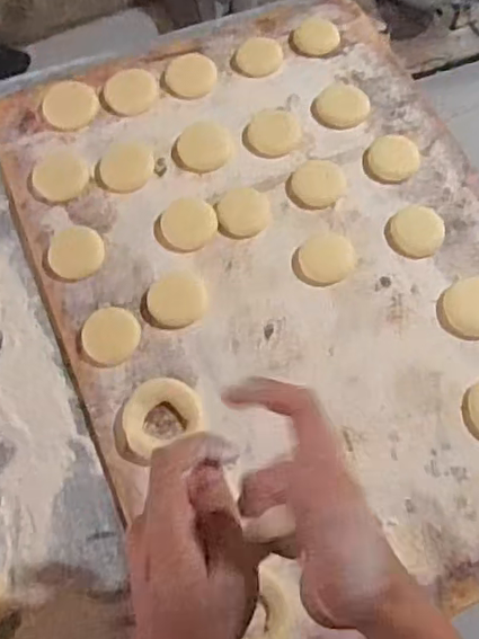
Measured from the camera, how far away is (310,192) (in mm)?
625

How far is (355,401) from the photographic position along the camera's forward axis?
554 millimetres

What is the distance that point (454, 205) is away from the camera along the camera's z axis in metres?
0.62

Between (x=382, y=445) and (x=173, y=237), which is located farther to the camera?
(x=173, y=237)

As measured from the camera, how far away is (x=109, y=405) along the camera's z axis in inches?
21.76

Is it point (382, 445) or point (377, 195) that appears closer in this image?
point (382, 445)

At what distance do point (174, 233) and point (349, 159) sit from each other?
0.619 ft

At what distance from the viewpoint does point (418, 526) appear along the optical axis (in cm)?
50.6

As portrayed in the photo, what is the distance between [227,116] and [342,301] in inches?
8.97

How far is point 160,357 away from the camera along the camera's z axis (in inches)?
22.37

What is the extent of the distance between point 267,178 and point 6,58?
1530 millimetres

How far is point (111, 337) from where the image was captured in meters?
0.57

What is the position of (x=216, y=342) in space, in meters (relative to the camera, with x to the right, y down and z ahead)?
(-0.019, 0.019, 0.572)

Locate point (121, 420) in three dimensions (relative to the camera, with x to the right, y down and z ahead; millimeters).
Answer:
(-97, 83, 544)

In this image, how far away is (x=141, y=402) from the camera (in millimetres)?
547

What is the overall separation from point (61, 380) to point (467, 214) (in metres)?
0.40

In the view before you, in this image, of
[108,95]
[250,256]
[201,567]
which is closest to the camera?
[201,567]

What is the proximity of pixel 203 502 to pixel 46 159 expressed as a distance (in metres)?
0.43

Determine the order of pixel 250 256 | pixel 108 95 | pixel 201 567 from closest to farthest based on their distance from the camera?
pixel 201 567 → pixel 250 256 → pixel 108 95

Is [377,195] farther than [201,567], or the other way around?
[377,195]

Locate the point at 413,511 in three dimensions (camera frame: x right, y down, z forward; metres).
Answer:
(0.136, 0.150, 0.511)

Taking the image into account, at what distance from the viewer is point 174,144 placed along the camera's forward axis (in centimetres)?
64.7

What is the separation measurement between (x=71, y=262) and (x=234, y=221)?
0.15 meters
